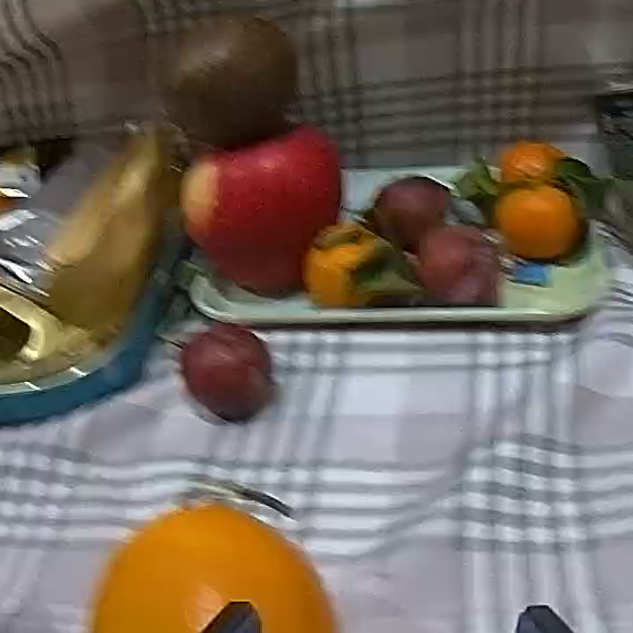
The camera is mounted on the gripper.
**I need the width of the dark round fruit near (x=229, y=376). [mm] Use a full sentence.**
For the dark round fruit near (x=229, y=376), the width is 39 millimeters.

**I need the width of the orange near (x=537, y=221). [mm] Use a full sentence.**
For the orange near (x=537, y=221), the width is 41 millimeters.

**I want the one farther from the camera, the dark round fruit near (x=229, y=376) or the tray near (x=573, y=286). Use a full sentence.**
Of the dark round fruit near (x=229, y=376) and the tray near (x=573, y=286), the one with the larger depth is the tray.

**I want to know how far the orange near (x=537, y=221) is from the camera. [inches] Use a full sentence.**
The orange near (x=537, y=221) sits 14.5 inches from the camera.

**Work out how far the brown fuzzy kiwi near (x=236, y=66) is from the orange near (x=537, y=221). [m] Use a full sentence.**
The brown fuzzy kiwi near (x=236, y=66) and the orange near (x=537, y=221) sit about 0.152 meters from each other.

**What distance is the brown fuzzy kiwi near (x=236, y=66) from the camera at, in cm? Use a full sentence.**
The camera sees the brown fuzzy kiwi near (x=236, y=66) at a depth of 32.0 centimeters.

